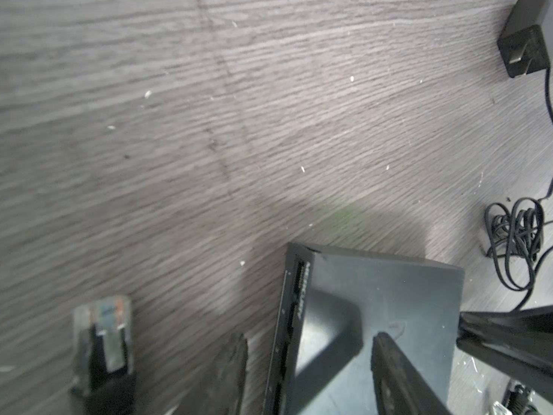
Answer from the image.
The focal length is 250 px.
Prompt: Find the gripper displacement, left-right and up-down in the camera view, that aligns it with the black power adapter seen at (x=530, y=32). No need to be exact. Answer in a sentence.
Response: You point straight at the black power adapter seen at (x=530, y=32) after moving 16 cm to the right and 11 cm up.

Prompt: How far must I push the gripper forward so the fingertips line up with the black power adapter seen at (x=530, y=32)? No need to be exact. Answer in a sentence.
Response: The approach depth from the fingertips to the black power adapter seen at (x=530, y=32) is about 15 cm.

